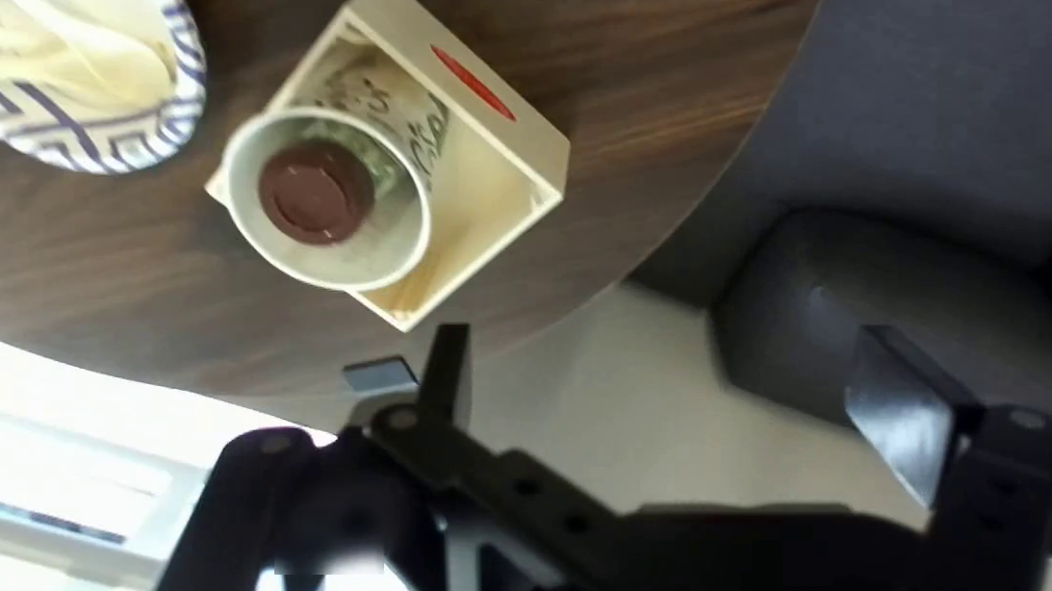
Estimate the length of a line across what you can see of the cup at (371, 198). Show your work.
True size ≈ 8.4 cm
Edges: (279, 106), (424, 251)
Size in the image = √((424 − 279)² + (251 − 106)²) = 205 px
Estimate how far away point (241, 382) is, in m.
0.541
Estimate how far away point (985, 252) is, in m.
1.146
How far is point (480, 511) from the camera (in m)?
0.088
